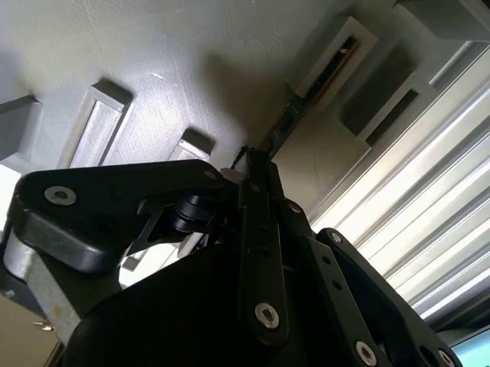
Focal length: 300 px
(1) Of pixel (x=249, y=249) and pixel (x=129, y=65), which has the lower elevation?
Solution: pixel (x=129, y=65)
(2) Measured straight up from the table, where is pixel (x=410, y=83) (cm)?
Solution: 2.3
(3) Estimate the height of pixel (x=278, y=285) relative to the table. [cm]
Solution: 10.3
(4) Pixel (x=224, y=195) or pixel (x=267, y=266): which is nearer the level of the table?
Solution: pixel (x=224, y=195)
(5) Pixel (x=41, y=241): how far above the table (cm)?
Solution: 10.0
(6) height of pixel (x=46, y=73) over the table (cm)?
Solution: 0.0
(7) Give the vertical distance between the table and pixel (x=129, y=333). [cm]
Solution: 11.8
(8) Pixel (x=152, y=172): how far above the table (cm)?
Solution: 6.6
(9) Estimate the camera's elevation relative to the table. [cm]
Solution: 15.4
